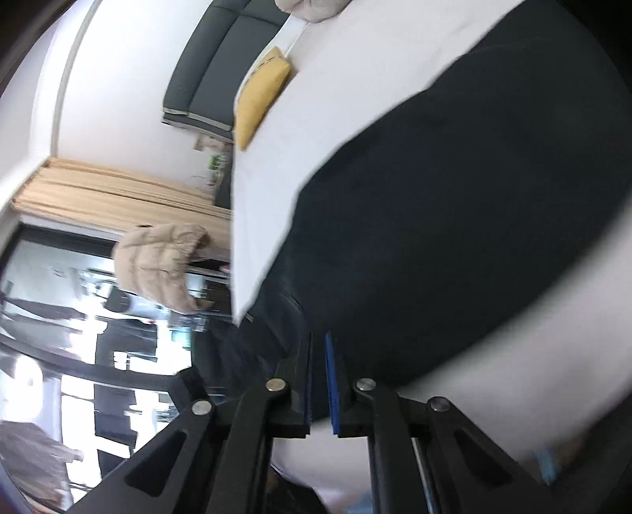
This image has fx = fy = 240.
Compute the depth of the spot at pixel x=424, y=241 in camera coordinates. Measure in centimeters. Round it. 15 centimeters.
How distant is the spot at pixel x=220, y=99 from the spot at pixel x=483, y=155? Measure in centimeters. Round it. Just about 183 centimeters.
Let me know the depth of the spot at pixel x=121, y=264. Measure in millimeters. It's about 1052 millimeters away.
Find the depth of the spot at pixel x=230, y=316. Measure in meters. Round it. 1.63 meters or so.
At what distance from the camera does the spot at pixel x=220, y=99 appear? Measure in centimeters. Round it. About 129 centimeters.
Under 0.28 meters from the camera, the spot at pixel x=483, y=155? yes
